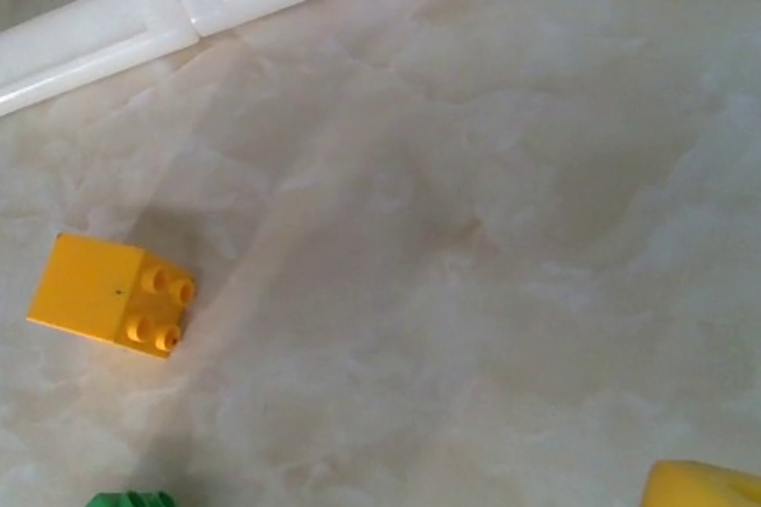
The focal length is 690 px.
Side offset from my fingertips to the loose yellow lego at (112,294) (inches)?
Something like 2.4 inches to the left.
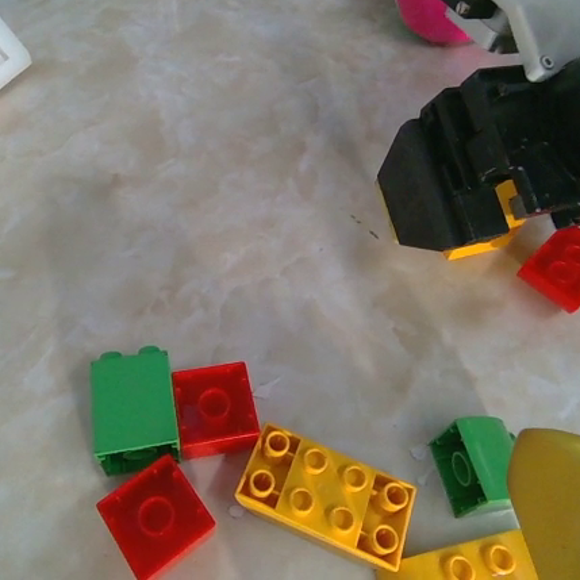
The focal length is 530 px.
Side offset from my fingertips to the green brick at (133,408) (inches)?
Something like 1.7 inches to the left.
